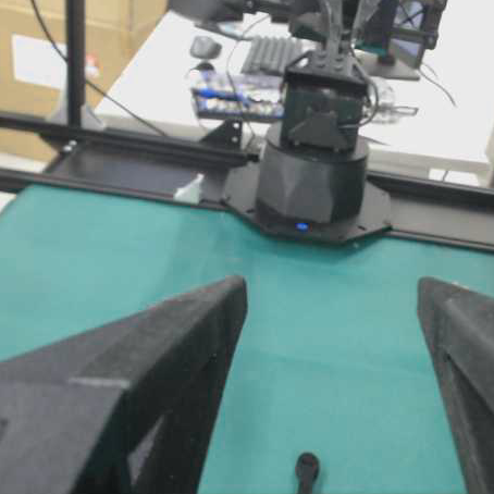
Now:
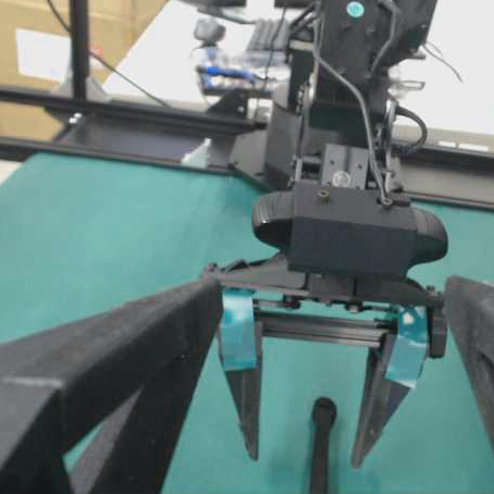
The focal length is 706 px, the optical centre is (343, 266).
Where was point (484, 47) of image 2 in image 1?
[479, 62]
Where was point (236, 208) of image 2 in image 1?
[227, 246]
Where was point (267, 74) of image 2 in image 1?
[261, 97]
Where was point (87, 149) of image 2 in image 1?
[81, 182]
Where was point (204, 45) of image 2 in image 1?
[199, 66]
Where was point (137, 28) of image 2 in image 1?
[135, 38]
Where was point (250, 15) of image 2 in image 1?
[247, 31]
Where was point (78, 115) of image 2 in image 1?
[73, 143]
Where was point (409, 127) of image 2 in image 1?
[401, 155]
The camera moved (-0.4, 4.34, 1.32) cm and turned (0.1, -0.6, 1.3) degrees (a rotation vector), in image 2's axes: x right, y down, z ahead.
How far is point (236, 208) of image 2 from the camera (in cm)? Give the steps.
Same point in image 1: (227, 246)
Lens distortion: small
Without the rotation = (227, 246) rotated by (-0.1, 0.6, -1.3) degrees = (234, 250)
Shift in y = 250 - 208 = 42 px
Pixels from centre = 250 - 266 = -16 px
Depth = (focal length * move down - pixels from centre * move ahead) / shift = (706 * 4.34 - (-16) * 1.32) / 42 = (3064.04 - (-21.12)) / 42 = 3085.16 / 42 = 73.5 cm
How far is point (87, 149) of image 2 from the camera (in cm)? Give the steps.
Same point in image 1: (81, 182)
Lens distortion: small
Without the rotation = (81, 182) rotated by (-0.1, 0.6, -1.3) degrees = (88, 189)
Shift in y = 189 - 149 = 40 px
Pixels from centre = 189 - 266 = -77 px
Depth = (focal length * move down - pixels from centre * move ahead) / shift = (706 * 4.34 - (-77) * 1.32) / 40 = (3064.04 - (-101.64)) / 40 = 3165.68 / 40 = 79.1 cm
